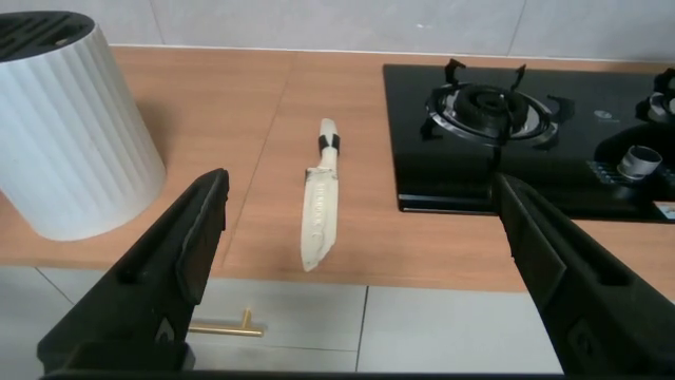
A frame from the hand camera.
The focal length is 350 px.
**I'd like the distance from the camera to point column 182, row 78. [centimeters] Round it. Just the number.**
60

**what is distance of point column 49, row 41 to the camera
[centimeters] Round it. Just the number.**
30

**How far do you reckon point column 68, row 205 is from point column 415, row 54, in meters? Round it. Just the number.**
0.71

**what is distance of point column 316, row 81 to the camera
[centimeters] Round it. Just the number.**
60

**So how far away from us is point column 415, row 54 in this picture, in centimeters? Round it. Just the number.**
78

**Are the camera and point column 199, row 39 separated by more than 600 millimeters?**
yep

